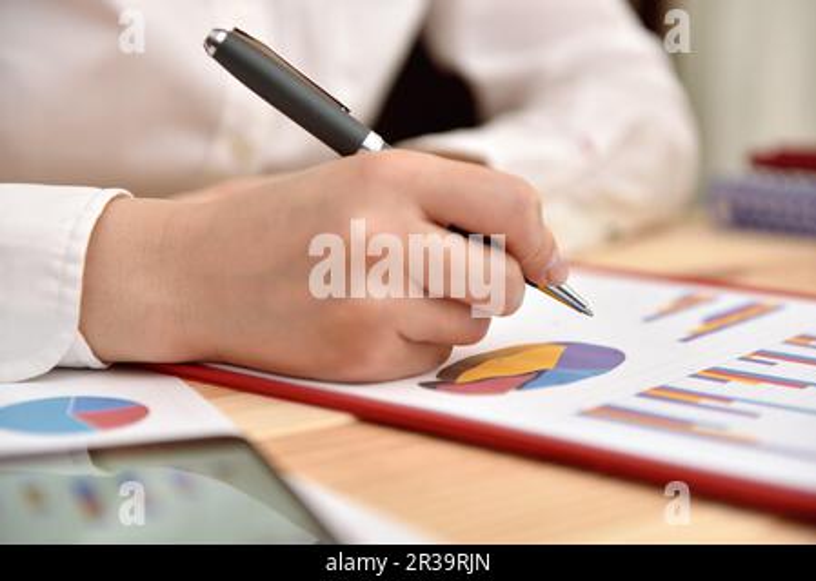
From the image, estimate how long the pen really is.
Somewhere around 12.6 cm.
I'm about to grab the pen. How wide is it?
Approximately 1.0 cm.
What would the pen clip measure tip to tip?
About 3.8 cm.
